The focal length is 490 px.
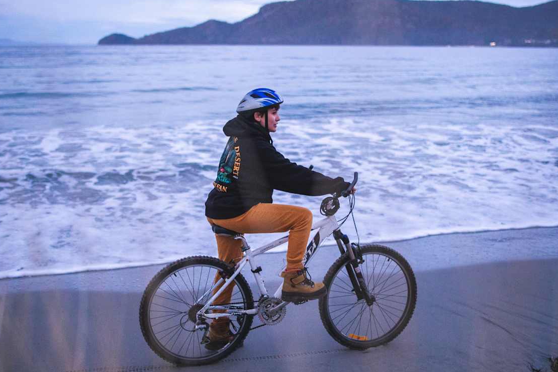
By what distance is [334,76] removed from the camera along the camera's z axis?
41345 millimetres

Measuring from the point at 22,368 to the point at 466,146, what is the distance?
12.7 m

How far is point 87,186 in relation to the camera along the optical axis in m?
9.46

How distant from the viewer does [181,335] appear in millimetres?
3842

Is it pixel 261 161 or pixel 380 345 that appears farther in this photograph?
pixel 380 345

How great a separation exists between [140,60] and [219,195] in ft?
224

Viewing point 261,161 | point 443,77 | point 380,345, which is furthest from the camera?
point 443,77

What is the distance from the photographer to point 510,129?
1680 centimetres

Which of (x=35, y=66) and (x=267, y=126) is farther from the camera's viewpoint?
(x=35, y=66)

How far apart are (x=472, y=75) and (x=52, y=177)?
42418 mm

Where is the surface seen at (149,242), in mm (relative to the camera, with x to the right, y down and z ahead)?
(-1702, 740, 6406)

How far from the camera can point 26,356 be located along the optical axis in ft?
11.9

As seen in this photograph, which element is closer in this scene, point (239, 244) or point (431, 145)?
point (239, 244)

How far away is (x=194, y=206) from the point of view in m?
8.13

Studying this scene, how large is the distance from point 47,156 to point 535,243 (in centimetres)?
1103

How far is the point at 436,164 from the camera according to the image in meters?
11.2

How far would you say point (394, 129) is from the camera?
55.5ft

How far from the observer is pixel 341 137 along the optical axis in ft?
49.8

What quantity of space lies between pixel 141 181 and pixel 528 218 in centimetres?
698

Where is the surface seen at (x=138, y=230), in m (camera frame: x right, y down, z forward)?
(-1.96, 0.63, 6.82)

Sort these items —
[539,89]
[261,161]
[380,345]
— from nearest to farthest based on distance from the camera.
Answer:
1. [261,161]
2. [380,345]
3. [539,89]

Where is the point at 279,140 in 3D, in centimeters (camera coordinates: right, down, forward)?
(1, -144, 1525)

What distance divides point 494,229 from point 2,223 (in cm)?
698
